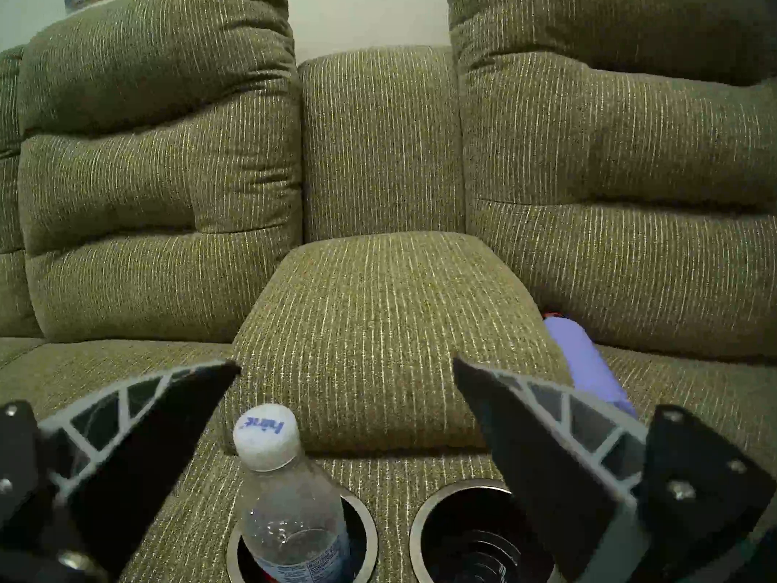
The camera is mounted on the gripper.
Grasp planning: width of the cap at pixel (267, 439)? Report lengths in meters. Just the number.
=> 0.033
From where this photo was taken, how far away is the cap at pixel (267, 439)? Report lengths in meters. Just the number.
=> 0.174
